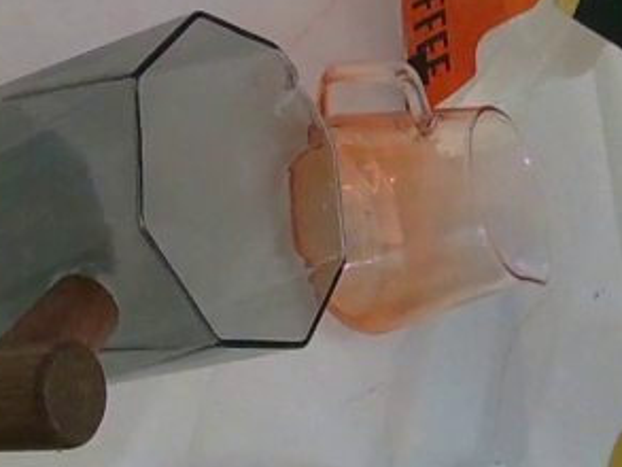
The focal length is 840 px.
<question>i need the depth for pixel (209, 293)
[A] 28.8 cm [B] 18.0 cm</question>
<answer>[B] 18.0 cm</answer>
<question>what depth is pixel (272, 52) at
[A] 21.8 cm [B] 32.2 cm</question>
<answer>[A] 21.8 cm</answer>
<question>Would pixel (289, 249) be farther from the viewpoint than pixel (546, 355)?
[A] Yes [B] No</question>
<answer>[B] No</answer>
